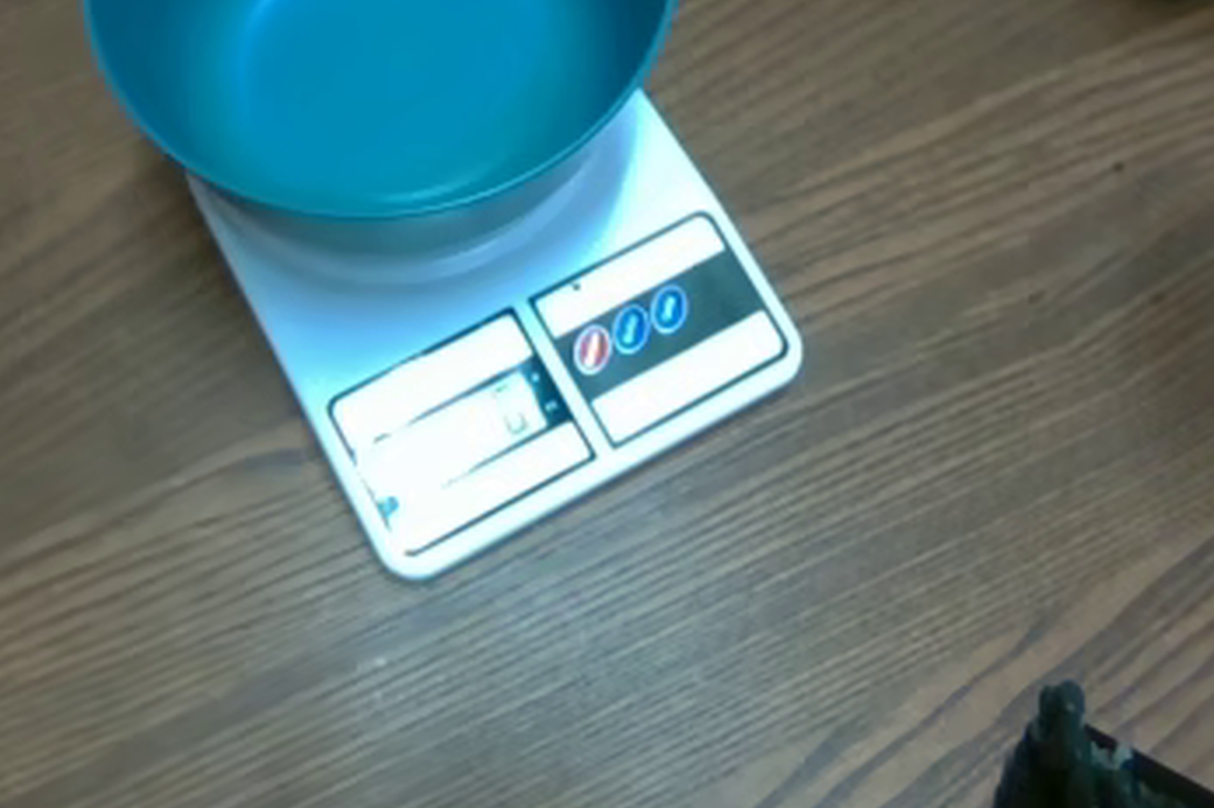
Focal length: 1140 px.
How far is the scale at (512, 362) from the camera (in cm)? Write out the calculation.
Physical size ≈ 15.1 cm
Edge pixels: (295, 386), (700, 180)
Size in the image = √((700 − 295)² + (386 − 180)²) = 454 px
Depth = focal length × physical size / size in the image = 1140 × 15.1 / 454 = 37.9 cm
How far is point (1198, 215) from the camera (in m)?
0.398
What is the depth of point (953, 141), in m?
0.410
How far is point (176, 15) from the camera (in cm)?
35.4
